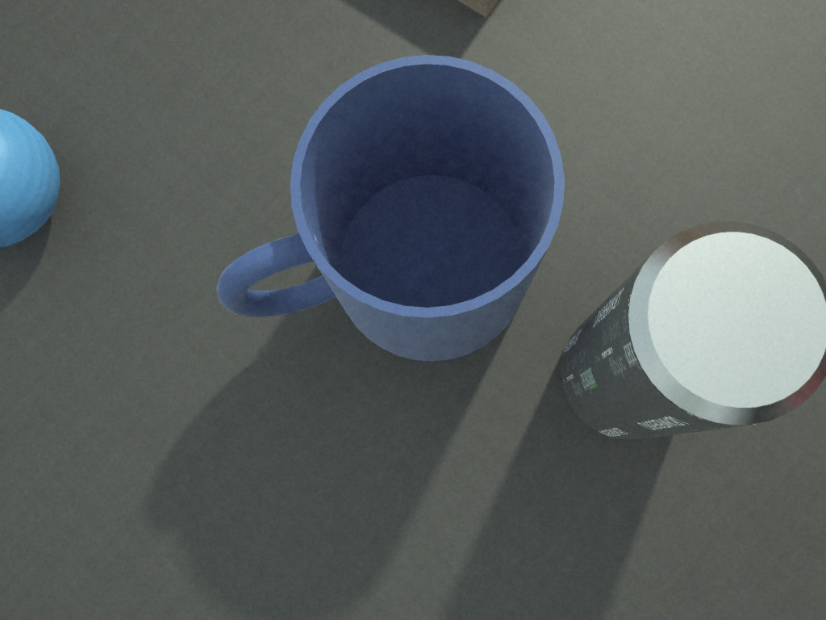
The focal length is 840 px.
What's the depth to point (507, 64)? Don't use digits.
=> thirty-seven centimetres
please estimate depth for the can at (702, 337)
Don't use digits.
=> twenty-one centimetres
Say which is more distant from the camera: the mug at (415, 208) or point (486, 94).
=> the mug at (415, 208)
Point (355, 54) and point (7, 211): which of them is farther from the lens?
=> point (355, 54)
